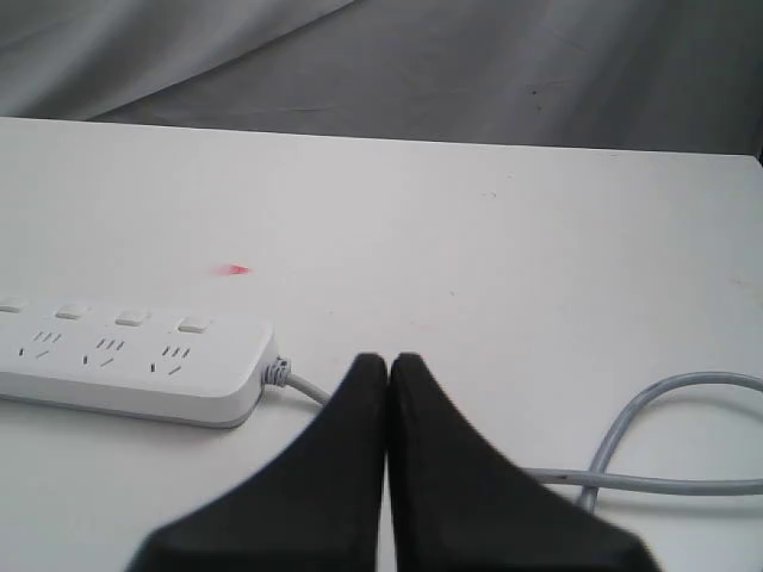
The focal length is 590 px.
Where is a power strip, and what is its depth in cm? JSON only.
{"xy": [125, 361], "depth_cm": 34.3}
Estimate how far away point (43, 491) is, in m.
0.305
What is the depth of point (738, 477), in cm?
31.1
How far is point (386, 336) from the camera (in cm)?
40.4
